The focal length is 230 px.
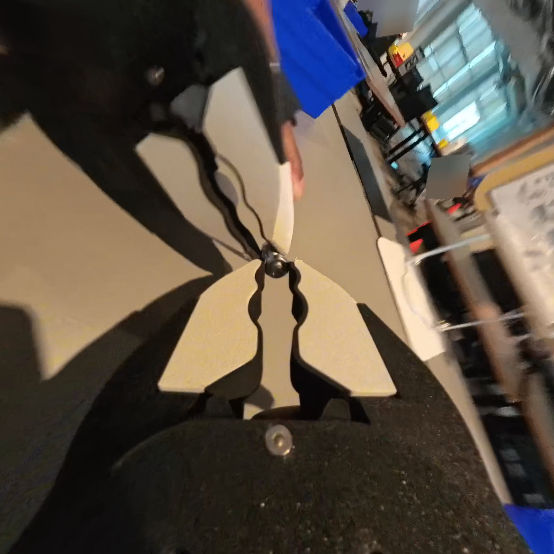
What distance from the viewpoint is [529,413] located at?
1.098m

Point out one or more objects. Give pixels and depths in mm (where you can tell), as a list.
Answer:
- clear stand (410, 299)
- table (75, 224): 135 mm

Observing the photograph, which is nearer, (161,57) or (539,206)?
(161,57)

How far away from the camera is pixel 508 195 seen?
0.393 meters

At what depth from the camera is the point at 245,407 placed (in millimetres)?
163

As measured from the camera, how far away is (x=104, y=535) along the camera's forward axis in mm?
37

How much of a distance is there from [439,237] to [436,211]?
248 millimetres

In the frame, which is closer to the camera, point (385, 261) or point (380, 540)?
point (380, 540)

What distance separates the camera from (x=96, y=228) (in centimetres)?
14.2

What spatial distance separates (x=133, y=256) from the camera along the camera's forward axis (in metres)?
0.150

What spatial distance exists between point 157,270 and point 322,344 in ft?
0.423

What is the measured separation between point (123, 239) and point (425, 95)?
339.4 centimetres

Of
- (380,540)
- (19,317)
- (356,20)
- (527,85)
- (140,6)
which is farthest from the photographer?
(527,85)

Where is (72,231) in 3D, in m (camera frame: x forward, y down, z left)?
(0.134, -0.026, 0.118)

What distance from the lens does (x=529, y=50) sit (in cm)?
448.4

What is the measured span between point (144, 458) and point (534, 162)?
60.2 cm

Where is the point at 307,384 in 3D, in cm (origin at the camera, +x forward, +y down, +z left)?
(7.2, 3.3, -0.9)

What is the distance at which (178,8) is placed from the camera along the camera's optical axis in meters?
0.086
